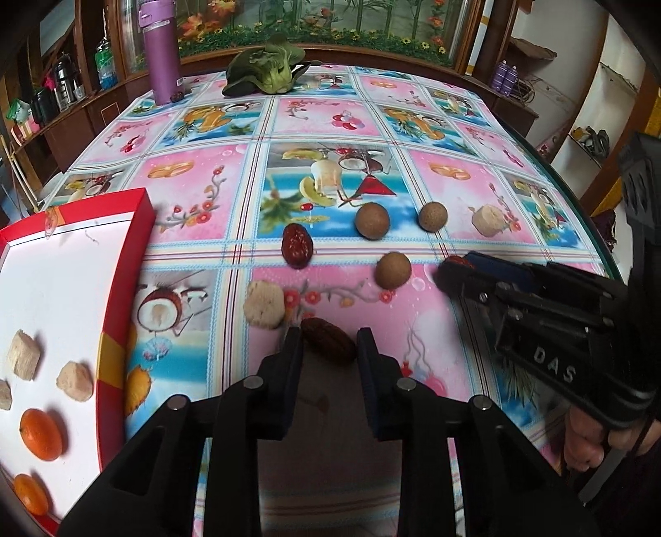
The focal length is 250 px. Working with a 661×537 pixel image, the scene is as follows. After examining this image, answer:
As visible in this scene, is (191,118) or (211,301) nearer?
(211,301)

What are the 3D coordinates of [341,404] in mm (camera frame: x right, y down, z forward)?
(7, 65, 113)

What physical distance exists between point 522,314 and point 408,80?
1.804 feet

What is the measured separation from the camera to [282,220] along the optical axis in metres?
0.17

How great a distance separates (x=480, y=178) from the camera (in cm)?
24.1

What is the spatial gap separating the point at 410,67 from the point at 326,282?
4.381ft

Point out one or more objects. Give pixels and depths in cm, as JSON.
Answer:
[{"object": "red tray", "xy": [120, 288], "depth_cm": 11.0}, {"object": "tablecloth", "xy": [454, 232], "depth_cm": 18.6}, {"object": "date", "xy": [328, 340], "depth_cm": 11.8}]

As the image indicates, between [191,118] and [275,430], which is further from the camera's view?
[191,118]

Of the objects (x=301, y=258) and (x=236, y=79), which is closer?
(x=301, y=258)

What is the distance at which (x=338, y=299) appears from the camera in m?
0.14

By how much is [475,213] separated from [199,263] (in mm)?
223

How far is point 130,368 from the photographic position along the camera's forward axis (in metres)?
0.10

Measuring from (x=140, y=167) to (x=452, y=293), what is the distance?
12.53 inches

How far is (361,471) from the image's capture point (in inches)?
3.67

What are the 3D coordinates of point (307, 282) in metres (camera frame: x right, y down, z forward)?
(-0.012, 0.006, 0.149)

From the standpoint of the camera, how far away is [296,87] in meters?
0.35

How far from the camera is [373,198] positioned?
19.5cm

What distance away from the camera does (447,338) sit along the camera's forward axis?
0.14 metres
